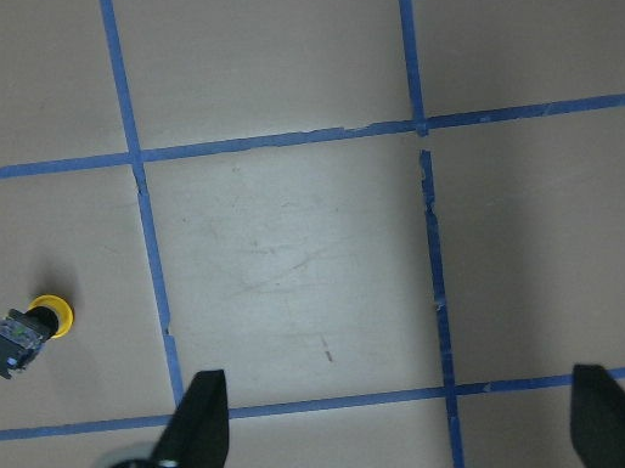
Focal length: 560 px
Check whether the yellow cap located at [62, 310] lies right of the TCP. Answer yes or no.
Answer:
no
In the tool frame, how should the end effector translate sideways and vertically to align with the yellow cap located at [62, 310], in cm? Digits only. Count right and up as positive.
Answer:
[-26.4, -9.3]
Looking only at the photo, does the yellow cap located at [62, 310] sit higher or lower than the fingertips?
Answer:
higher
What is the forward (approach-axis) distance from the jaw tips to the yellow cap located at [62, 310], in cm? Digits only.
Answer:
31.6
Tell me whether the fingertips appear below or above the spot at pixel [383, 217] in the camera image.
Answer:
below
